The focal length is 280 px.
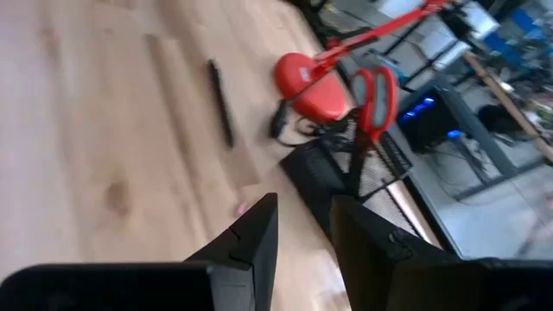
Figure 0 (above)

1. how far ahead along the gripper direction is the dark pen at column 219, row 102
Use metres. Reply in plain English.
The forward offset of the dark pen at column 219, row 102 from the gripper's fingertips along the tool axis is 0.274 m.
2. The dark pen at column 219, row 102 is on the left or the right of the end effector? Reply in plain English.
Relative to the end effector, the dark pen at column 219, row 102 falls on the left.
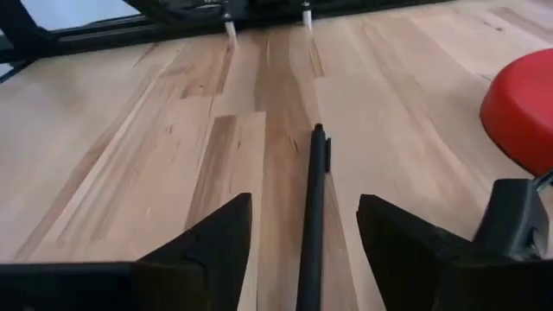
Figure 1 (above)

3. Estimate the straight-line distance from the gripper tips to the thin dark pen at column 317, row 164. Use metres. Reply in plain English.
The gap from the gripper tips to the thin dark pen at column 317, row 164 is around 0.069 m.
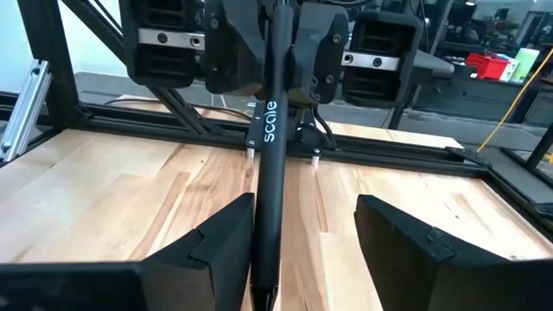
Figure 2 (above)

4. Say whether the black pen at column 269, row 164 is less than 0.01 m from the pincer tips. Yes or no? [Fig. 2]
no
